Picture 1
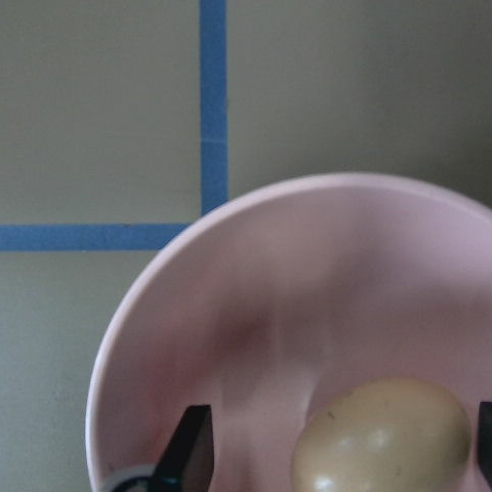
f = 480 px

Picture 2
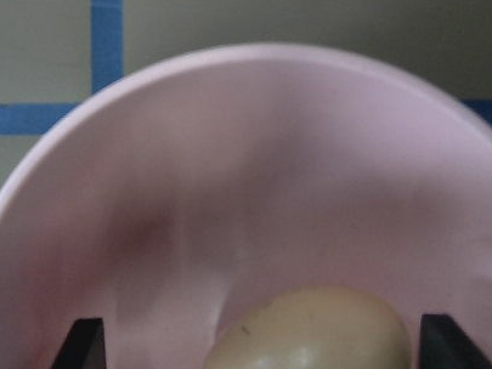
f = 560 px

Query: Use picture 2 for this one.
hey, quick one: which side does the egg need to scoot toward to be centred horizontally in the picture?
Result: left
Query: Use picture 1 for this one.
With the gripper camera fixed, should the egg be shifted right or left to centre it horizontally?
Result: left
